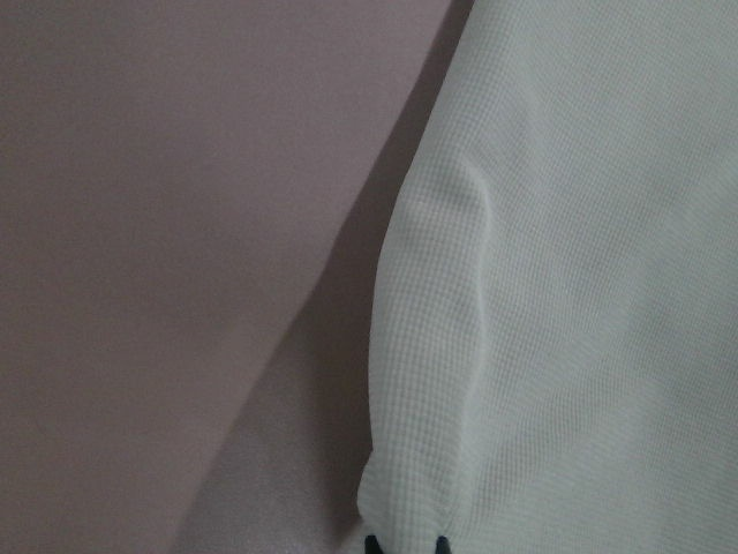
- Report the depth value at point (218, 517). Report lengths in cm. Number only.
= 18.5
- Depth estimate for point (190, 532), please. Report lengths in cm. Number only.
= 18.2
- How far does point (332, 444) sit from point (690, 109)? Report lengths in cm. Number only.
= 20.6
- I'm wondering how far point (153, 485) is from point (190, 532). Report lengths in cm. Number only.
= 2.1
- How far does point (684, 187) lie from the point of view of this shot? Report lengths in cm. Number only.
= 23.1
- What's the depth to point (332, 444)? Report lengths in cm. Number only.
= 19.5
